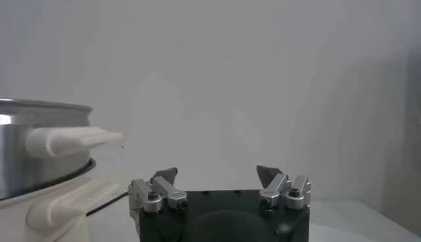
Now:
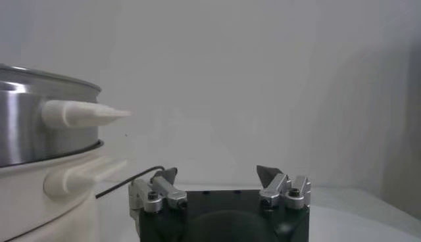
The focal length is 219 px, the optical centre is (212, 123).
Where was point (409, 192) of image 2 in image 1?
[409, 204]
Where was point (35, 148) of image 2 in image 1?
[20, 180]
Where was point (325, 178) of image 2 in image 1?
[323, 190]
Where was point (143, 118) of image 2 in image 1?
[139, 130]
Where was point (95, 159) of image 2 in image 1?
[85, 184]
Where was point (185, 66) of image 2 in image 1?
[181, 78]
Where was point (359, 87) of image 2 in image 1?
[357, 99]
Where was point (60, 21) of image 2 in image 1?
[56, 33]
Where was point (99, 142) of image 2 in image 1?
[90, 162]
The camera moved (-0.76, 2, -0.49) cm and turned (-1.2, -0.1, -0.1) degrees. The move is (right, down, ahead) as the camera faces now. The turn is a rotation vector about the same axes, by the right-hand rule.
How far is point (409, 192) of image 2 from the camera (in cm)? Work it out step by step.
In image 1: (409, 204)
Lens distortion: small
With the camera's turn undone = (409, 204) rotated by (1.2, 0.1, 0.1) degrees = (408, 199)
Disparity in y = 199 - 192 = 7 px, too small to triangulate
Depth ≈ 60.2 cm
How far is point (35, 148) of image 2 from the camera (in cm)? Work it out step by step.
In image 1: (20, 180)
Lens distortion: small
With the camera's turn undone = (20, 180) rotated by (1.2, 0.1, 0.1) degrees = (22, 175)
Disparity in y = 175 - 148 = 27 px
Pixels from centre = 175 - 123 = 52 px
Depth = (focal length × move down - pixels from centre × move ahead) / disparity = (219 × 2 - 52 × (-0.49)) / 27 = (438 - (-25.48)) / 27 = 463.48 / 27 = 17.2 cm
